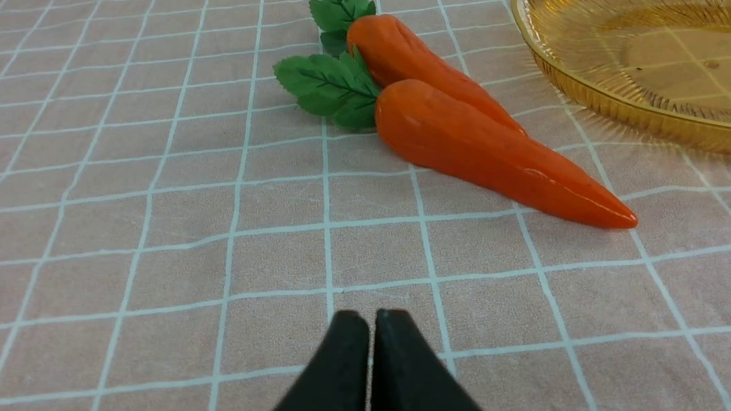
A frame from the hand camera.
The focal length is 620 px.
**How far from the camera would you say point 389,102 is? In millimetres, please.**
That's 329 mm.

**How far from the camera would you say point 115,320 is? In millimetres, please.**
That's 280 mm.

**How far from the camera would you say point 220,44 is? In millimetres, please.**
That's 460 mm.

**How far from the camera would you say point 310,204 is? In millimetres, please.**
That's 327 mm.

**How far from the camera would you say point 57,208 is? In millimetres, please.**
That's 337 mm.

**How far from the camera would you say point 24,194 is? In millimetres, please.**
That's 347 mm.

